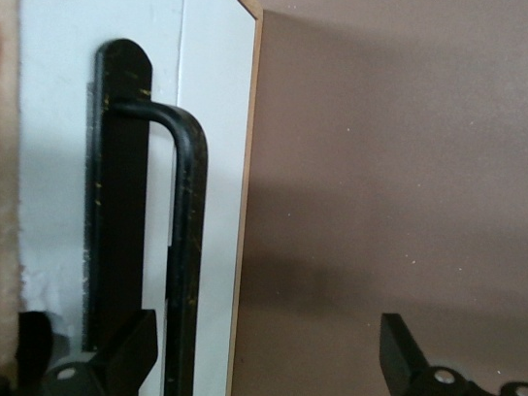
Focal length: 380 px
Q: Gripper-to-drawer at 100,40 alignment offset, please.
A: 5.5cm left; 11.6cm up
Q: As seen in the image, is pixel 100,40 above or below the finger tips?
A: above
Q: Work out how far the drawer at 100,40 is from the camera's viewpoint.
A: around 12.6cm
